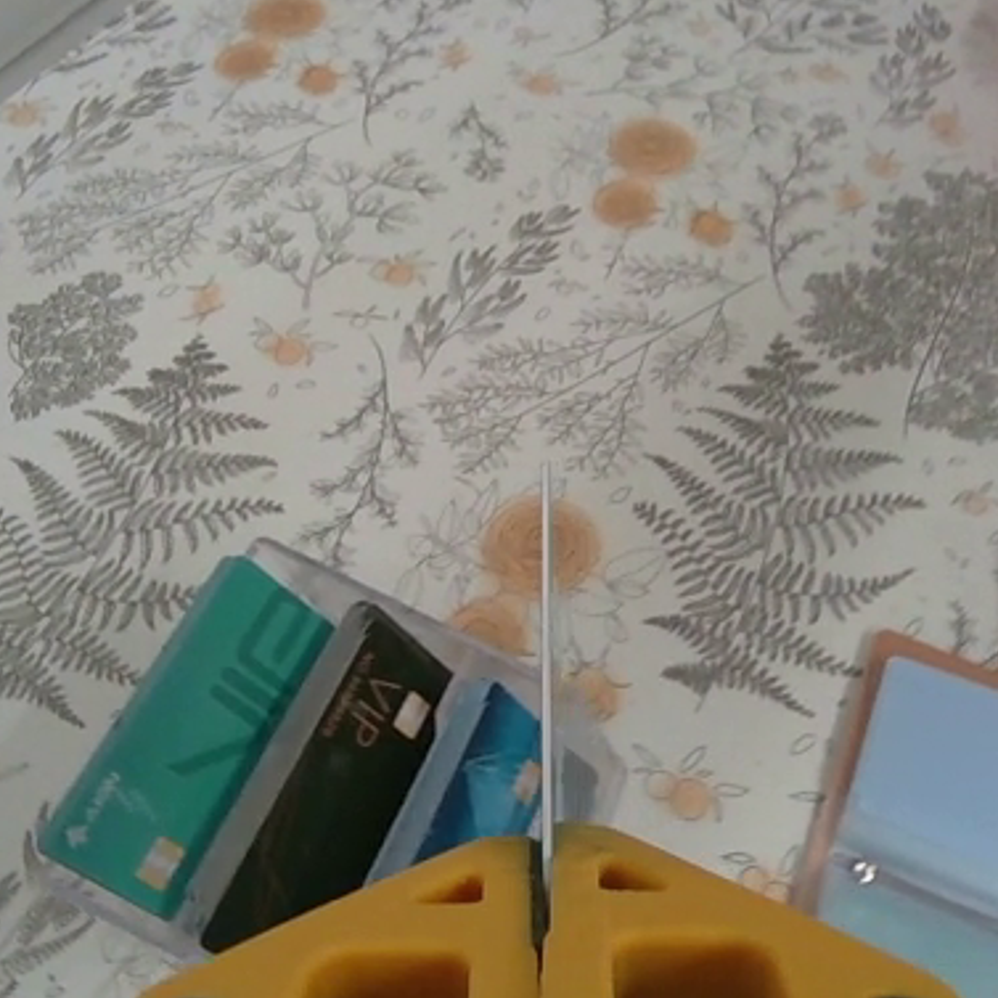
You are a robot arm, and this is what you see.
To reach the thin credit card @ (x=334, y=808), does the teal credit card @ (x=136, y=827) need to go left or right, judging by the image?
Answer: Right.
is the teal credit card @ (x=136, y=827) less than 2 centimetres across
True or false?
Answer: False.
